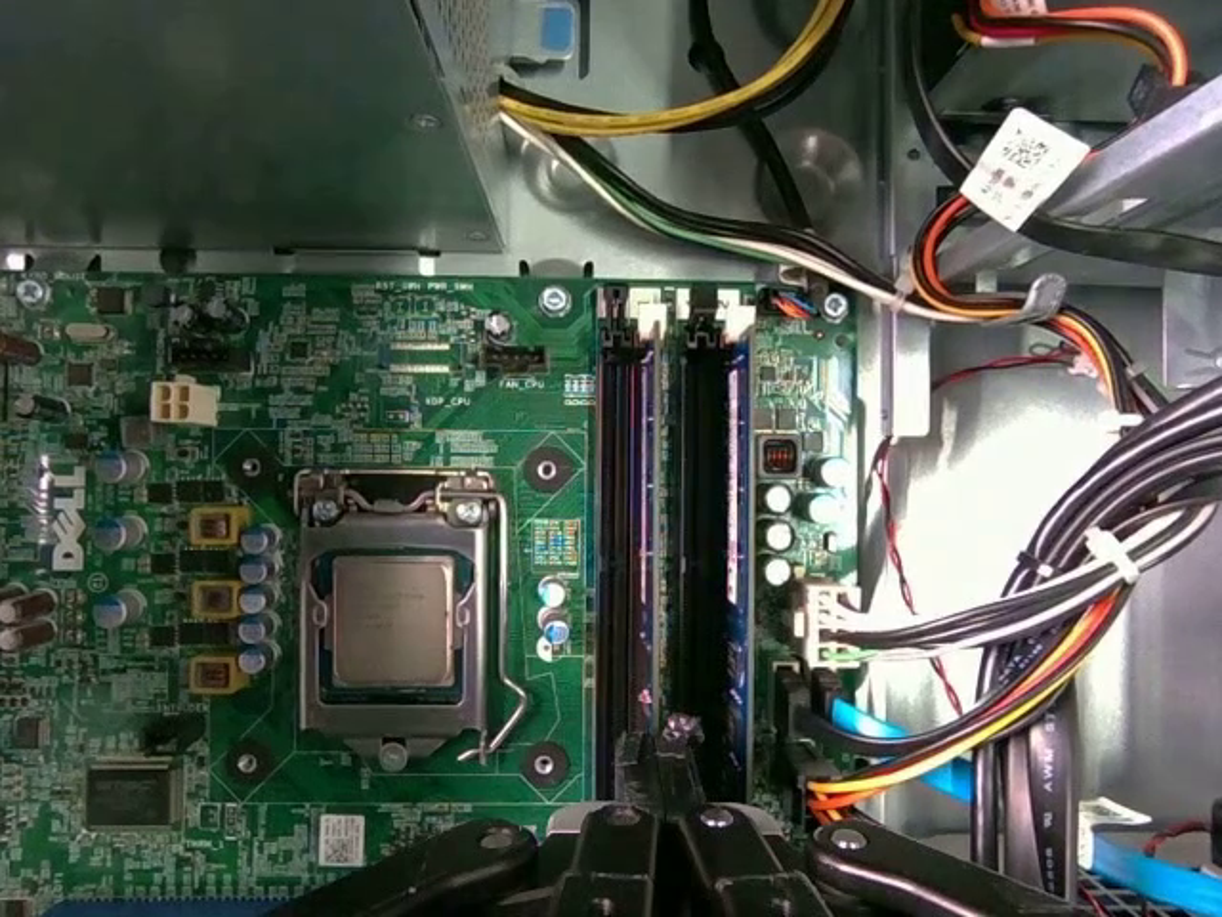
Q1. Considering the gripper fingers open to 0.47 inches, is the silver chip located at (392, 602) too wide to fit between them?
A1. Yes.

Q2. From the motherboard located at (363, 549) to the silver chip located at (392, 602): what is the 3D move in camera-relative left/right, up/down and forward/back? Measure in inches.
A2. Right 0.3 inches, down 0.5 inches, back 0.0 inches.

